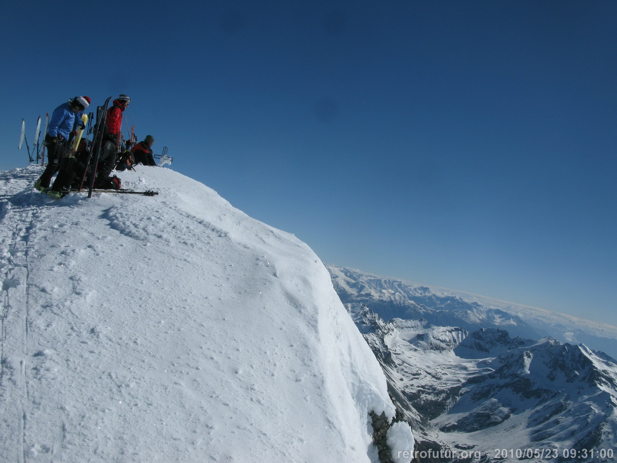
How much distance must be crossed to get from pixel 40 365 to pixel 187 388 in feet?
6.79

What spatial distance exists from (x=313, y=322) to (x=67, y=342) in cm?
484

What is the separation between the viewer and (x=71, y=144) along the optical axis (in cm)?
1017

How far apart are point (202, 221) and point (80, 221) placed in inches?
128

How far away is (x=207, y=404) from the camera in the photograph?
4758mm

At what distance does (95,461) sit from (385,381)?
808 cm

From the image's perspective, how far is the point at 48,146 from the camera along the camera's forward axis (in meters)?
9.52

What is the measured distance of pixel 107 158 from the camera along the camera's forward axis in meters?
10.6

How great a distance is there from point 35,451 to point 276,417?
3.13 meters

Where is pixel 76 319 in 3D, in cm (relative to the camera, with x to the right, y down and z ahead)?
(-402, 153, 533)

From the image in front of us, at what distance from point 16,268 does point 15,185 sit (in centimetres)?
817

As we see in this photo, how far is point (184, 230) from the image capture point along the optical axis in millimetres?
9234

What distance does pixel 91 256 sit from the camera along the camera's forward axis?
705 cm

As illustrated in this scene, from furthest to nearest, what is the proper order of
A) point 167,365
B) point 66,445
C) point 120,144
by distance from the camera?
point 120,144 → point 167,365 → point 66,445

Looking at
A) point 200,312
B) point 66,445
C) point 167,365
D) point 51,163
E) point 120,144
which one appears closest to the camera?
point 66,445

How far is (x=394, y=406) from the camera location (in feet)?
30.1

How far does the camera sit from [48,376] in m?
4.34

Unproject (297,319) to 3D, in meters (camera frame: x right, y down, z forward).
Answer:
(-0.26, 2.13, 7.46)

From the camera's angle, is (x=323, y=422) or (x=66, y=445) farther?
(x=323, y=422)

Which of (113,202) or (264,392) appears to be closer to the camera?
(264,392)

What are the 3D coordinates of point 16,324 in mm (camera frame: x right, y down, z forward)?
(-4671, 1488, 4930)

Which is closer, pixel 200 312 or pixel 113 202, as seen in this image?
pixel 200 312

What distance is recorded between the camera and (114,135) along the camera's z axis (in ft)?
34.4
